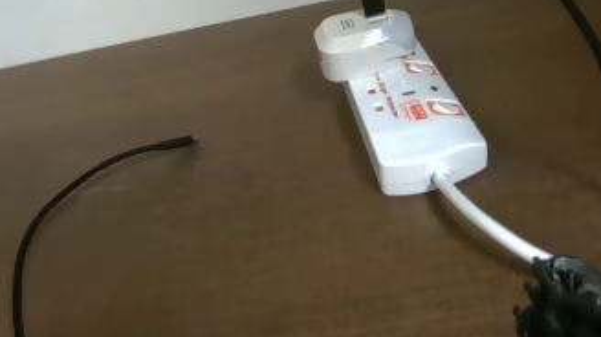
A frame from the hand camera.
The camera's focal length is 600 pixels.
which way to nudge the arm for the white adapter at (x=422, y=138), left or right -> right
Quick check: fingertips to the white adapter at (x=422, y=138), along the approach axis, how far? (in centimetres) Digits only. -> 23.1
